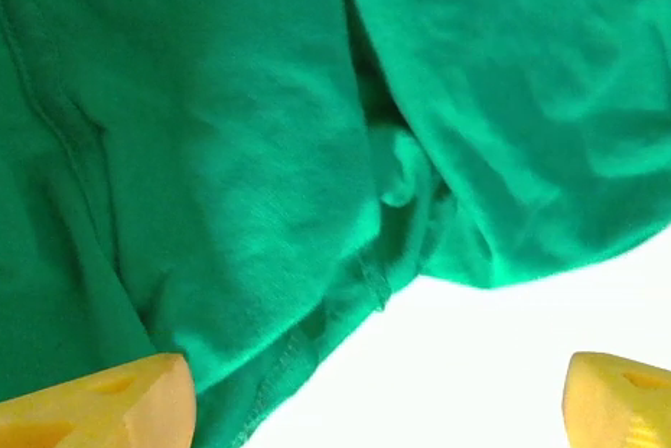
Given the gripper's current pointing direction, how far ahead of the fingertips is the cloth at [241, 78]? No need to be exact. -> 8 centimetres.
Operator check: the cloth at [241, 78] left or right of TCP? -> Left.
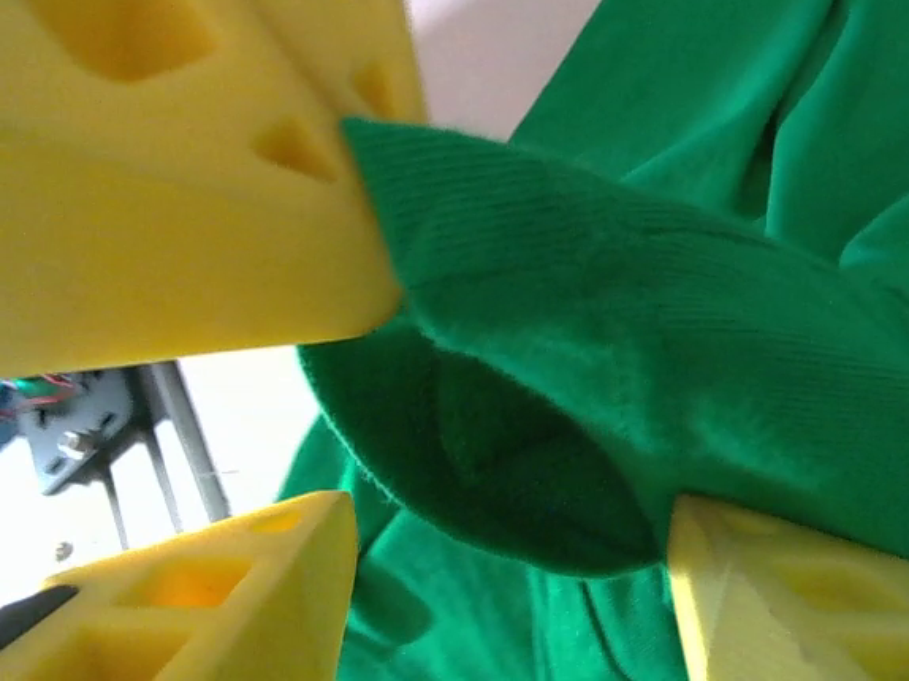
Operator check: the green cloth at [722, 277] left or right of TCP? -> Right.
